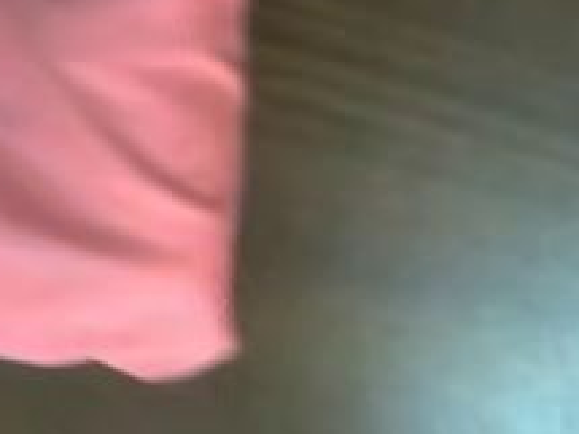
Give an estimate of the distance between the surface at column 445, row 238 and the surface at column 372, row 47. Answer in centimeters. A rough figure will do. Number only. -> 7
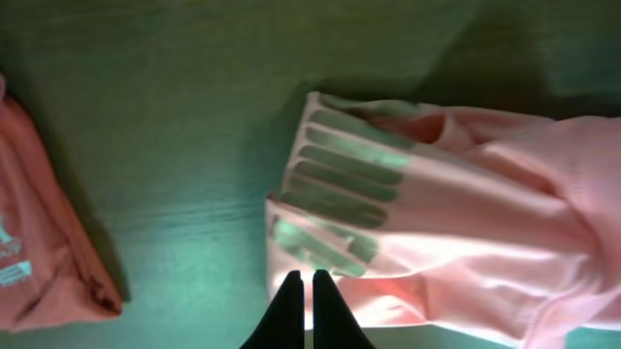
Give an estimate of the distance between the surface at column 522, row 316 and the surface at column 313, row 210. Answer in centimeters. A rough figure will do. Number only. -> 13
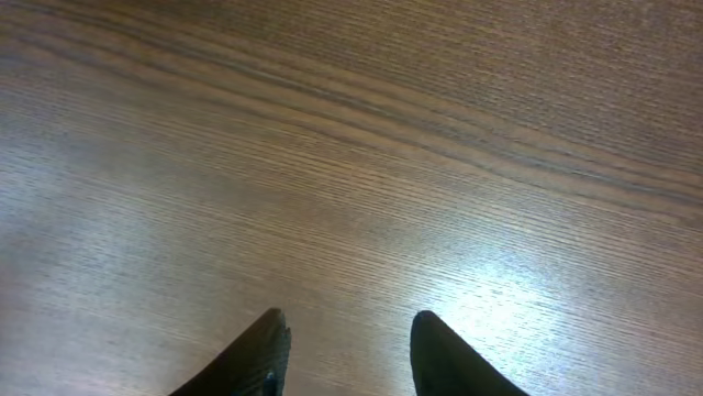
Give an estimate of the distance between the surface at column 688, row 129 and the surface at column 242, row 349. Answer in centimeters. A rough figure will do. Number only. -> 24
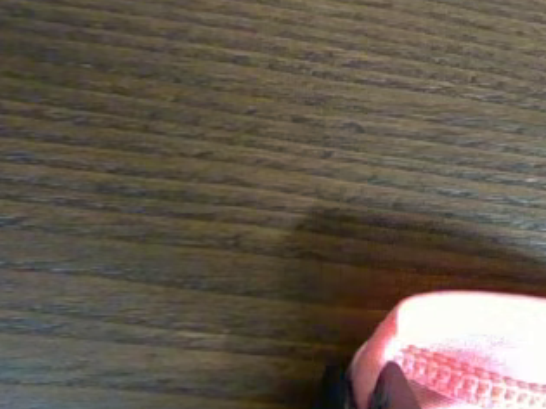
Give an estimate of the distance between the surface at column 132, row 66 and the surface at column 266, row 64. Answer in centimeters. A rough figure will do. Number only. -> 2
